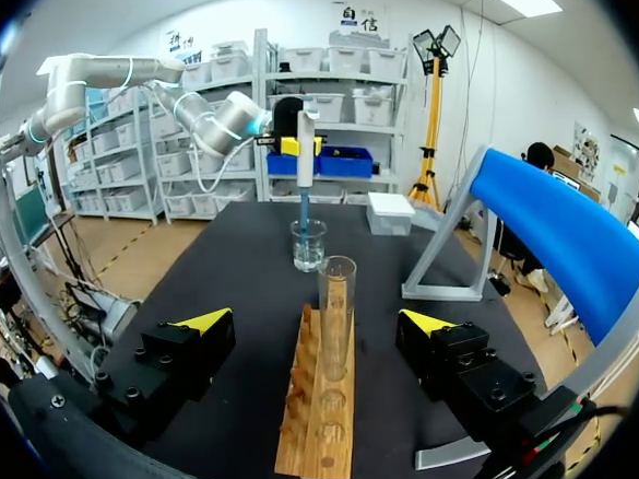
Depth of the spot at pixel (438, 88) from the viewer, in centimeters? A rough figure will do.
129 centimeters
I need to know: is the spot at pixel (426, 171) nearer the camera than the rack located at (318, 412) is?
No
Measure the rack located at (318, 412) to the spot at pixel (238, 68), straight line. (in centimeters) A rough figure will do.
217 centimeters
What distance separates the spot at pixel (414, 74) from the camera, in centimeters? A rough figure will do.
169 centimeters
